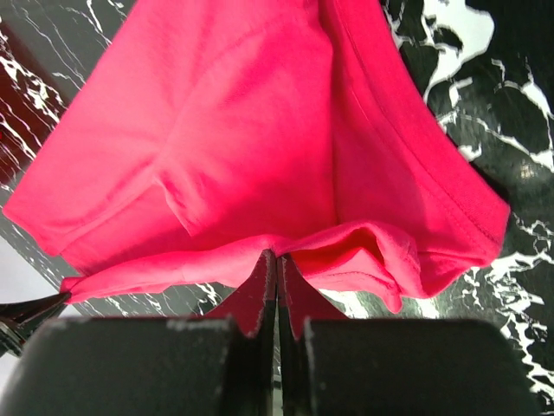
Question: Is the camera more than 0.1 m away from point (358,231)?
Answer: yes

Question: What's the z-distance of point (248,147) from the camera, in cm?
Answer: 23.1

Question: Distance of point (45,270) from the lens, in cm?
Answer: 68.7

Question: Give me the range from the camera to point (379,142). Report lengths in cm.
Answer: 18.9

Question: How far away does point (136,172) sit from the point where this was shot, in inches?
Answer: 12.0

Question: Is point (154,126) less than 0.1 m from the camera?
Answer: no

